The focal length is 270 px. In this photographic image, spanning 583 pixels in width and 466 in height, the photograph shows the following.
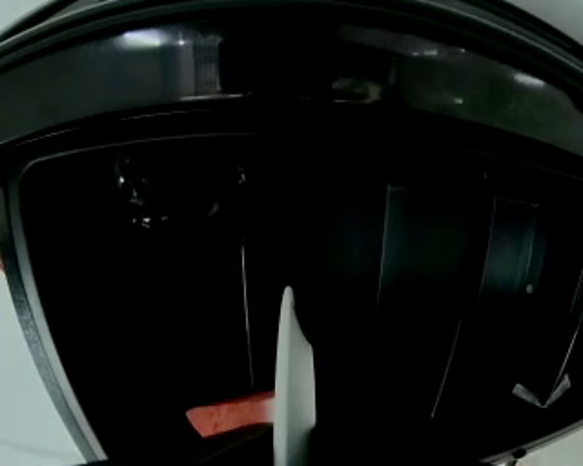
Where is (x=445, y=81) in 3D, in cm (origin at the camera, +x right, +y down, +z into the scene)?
(6.9, -7.4, 11.4)

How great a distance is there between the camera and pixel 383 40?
10.4cm

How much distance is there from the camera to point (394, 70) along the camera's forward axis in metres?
0.113

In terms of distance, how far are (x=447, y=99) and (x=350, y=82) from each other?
0.159ft

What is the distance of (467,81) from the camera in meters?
0.112

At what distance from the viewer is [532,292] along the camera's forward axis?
52.1cm

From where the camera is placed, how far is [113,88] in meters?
0.111

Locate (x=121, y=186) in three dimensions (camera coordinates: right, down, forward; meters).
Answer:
(-0.131, -0.040, 0.200)

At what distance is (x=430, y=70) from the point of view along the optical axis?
0.364ft

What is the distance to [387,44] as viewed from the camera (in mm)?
104

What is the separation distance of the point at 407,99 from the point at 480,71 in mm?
37

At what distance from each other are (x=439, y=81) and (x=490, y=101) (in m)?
0.032

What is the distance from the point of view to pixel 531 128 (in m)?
0.126

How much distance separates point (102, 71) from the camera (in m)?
0.105

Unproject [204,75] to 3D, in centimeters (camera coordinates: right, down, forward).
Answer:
(-3.7, -6.9, 11.4)
